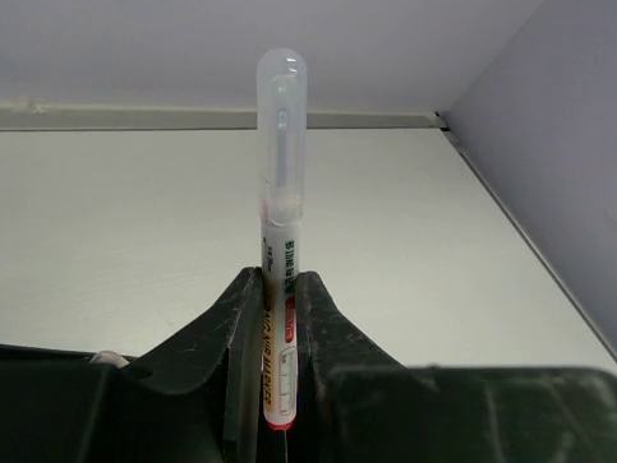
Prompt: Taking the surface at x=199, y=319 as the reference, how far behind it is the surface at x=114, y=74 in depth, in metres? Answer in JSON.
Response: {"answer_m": 0.306}

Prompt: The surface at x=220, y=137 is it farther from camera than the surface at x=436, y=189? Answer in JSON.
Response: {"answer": false}

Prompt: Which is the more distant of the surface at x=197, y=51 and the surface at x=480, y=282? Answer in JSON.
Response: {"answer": "surface at x=480, y=282"}

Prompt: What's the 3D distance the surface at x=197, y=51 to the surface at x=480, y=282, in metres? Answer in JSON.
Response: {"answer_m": 0.351}

